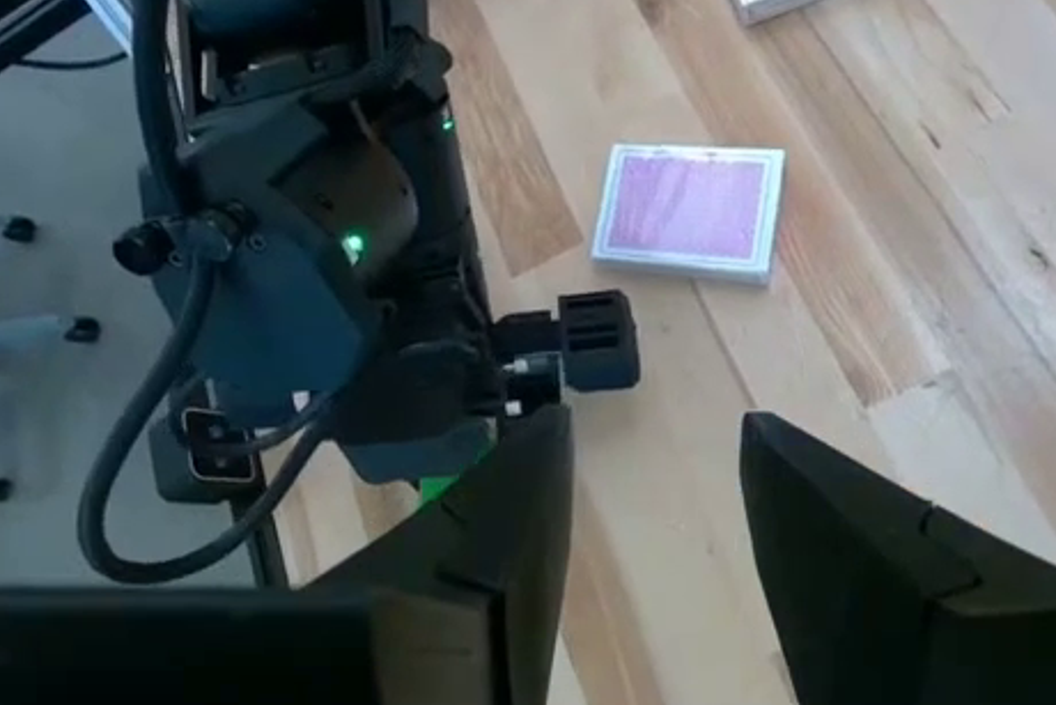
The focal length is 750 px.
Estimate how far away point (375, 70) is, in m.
0.229
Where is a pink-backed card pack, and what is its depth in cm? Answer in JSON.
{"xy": [692, 196], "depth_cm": 38.4}
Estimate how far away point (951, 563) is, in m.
0.063
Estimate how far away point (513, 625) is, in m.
0.064
